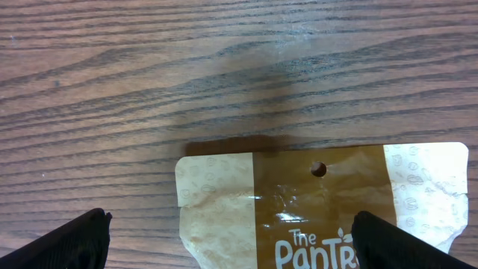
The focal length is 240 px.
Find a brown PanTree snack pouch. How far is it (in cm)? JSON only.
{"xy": [267, 213], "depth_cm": 12.1}
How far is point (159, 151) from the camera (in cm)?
14.6
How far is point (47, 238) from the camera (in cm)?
6.9
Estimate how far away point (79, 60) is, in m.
0.141
